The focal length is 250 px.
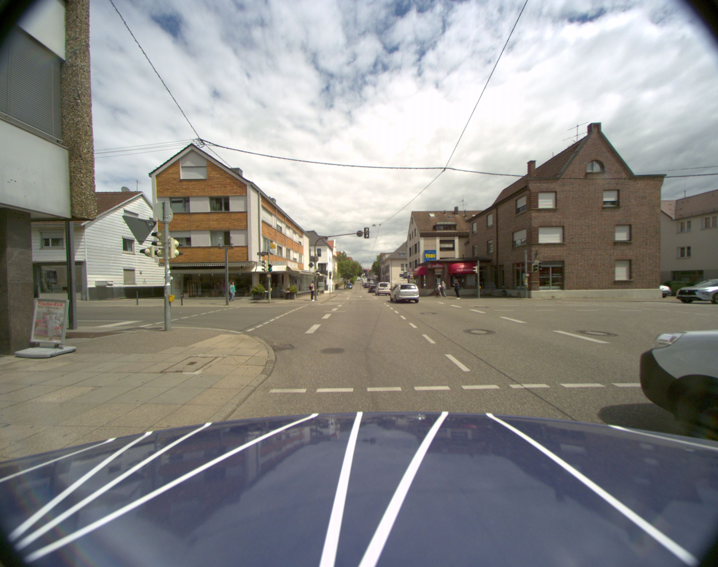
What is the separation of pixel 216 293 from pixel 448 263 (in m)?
23.7

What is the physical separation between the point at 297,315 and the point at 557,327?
10645 millimetres

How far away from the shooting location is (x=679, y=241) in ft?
86.3

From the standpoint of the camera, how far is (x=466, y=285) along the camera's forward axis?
92.9 feet

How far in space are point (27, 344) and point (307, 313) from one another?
366 inches

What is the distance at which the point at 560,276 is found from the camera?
80.1 feet

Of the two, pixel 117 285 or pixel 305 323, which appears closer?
pixel 305 323

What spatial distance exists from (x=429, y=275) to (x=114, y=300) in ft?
98.6

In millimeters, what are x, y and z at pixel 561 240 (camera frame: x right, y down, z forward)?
(17001, -3840, 21301)

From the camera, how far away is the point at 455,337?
7.46 metres

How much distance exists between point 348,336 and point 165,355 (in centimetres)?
455

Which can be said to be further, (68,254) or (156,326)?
(156,326)

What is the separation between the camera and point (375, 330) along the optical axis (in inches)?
344

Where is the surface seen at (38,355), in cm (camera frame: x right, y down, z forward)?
(-651, 140, 510)

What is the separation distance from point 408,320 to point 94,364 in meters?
9.39

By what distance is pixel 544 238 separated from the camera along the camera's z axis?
69.8 feet

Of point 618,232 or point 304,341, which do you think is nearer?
point 304,341

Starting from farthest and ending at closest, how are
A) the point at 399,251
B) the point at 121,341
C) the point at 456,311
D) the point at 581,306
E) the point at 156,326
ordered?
the point at 399,251 → the point at 581,306 → the point at 456,311 → the point at 156,326 → the point at 121,341

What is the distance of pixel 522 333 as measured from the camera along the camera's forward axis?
25.9 ft

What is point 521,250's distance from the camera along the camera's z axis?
74.4 feet

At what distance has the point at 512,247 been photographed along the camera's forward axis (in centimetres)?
2407

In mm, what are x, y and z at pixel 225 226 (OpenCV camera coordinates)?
(-11023, -4872, 20532)

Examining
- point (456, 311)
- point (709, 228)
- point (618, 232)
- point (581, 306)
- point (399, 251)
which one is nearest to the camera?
point (456, 311)
